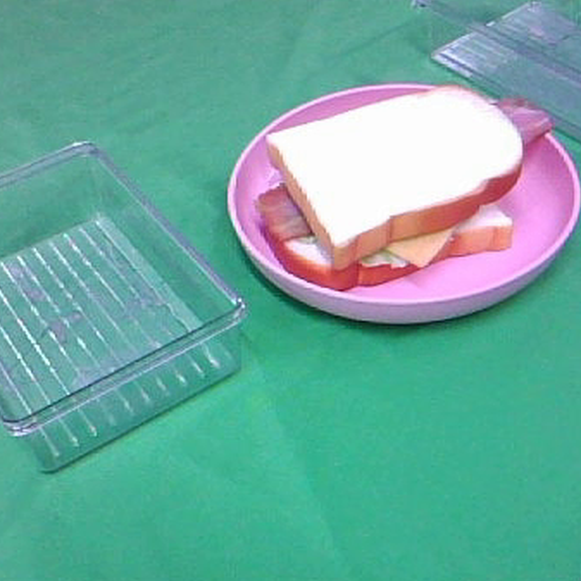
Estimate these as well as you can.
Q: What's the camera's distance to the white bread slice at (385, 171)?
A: It's 49.6 cm away.
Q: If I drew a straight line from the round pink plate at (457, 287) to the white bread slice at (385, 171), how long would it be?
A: That's roughly 7.9 cm.
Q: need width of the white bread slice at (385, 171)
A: It's about 14.0 cm across.
